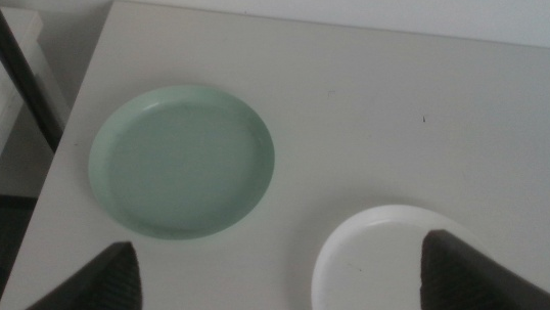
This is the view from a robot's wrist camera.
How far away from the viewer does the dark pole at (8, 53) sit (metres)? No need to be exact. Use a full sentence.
The distance from the camera to the dark pole at (8, 53) is 0.40 metres.

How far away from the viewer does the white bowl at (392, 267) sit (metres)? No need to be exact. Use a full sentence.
The distance from the camera to the white bowl at (392, 267) is 0.44 metres.

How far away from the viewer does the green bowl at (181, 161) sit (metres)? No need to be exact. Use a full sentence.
The distance from the camera to the green bowl at (181, 161) is 0.49 metres.

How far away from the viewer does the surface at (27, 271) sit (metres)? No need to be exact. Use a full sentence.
The distance from the camera to the surface at (27, 271) is 0.42 metres.

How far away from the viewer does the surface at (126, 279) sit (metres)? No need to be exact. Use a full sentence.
The distance from the camera to the surface at (126, 279) is 0.11 metres.

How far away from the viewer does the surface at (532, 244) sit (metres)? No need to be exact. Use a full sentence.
The distance from the camera to the surface at (532, 244) is 0.46 metres.

